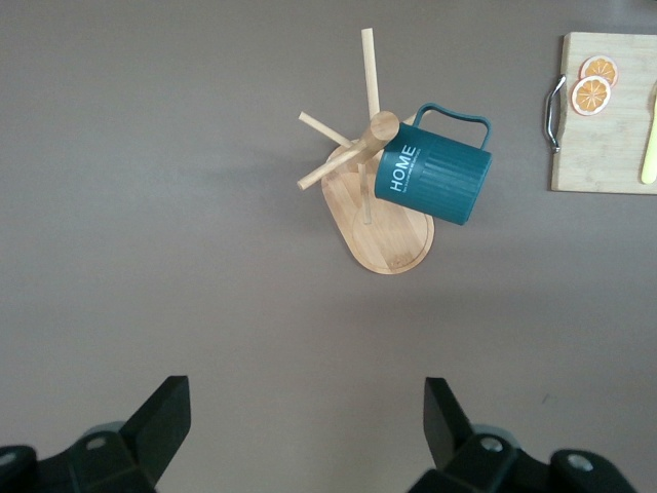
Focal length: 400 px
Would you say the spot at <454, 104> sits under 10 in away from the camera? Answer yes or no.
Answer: no
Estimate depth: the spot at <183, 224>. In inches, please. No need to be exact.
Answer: Somewhere near 24 in.
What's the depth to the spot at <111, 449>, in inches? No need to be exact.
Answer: The camera is 4 in from the spot at <111, 449>.
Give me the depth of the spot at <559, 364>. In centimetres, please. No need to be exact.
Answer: The spot at <559, 364> sits about 67 cm away.
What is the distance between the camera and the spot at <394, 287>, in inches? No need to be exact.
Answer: The depth is 25 in.
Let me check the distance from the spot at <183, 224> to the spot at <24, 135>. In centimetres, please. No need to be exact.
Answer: It comes to 27 cm.
